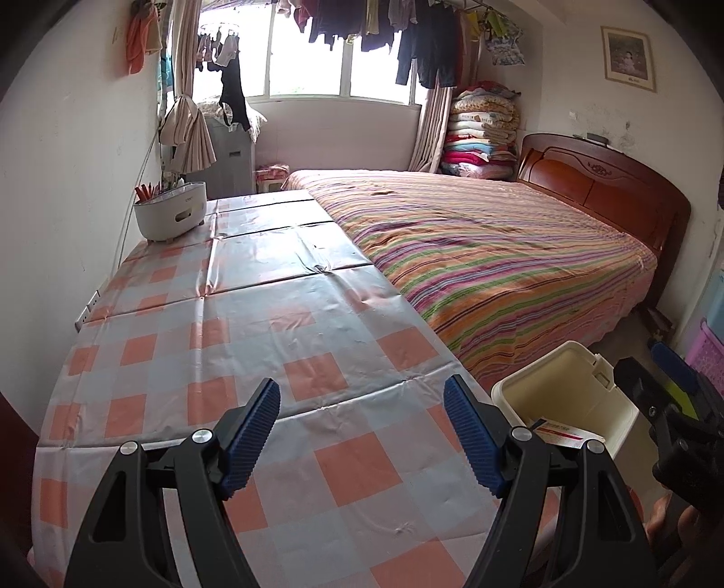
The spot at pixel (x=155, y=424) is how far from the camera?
roughly 8.0 inches
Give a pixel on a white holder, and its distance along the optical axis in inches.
(x=171, y=216), 21.0 inches
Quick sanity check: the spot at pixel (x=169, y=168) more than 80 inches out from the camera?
no
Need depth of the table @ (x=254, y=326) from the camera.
roughly 13.4 inches
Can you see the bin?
yes
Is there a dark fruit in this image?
no
